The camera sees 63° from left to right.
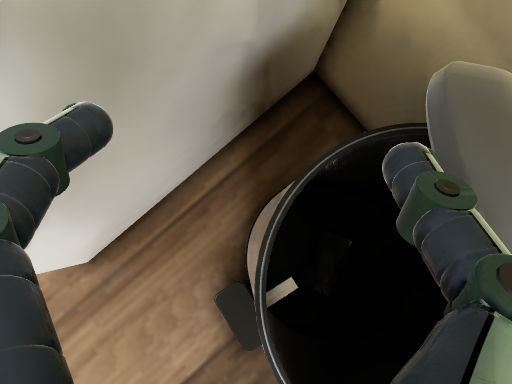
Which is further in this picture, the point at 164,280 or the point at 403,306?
the point at 164,280

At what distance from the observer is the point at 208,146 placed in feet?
1.848

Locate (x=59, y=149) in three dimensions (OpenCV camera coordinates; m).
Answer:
(-0.036, -0.008, 0.075)

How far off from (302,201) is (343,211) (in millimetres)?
63

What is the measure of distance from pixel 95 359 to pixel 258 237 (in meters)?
0.385

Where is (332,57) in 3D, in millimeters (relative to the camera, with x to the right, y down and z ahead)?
(108, -189, 583)

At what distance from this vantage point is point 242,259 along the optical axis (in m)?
0.635

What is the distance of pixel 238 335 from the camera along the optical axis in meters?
0.582

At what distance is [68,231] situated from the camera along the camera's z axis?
0.417 meters

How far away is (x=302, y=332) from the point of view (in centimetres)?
60.3

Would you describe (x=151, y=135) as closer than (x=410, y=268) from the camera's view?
Yes

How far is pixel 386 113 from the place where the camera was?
1.870ft

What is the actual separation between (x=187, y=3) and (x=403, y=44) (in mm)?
291

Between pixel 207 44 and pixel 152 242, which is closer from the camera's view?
pixel 207 44

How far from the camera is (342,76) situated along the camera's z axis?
599mm

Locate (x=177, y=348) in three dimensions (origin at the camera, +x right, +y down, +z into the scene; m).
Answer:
(-0.117, 0.234, 0.620)

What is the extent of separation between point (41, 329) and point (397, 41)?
1.520 ft

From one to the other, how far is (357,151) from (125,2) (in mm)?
238

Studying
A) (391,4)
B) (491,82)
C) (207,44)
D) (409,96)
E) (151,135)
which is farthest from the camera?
(409,96)

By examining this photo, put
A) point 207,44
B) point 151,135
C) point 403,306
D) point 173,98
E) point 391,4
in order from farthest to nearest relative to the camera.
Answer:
point 403,306, point 391,4, point 151,135, point 173,98, point 207,44

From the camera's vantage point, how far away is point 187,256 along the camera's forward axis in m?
0.632

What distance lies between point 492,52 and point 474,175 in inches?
10.65

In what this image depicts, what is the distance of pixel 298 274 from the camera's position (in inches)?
23.72
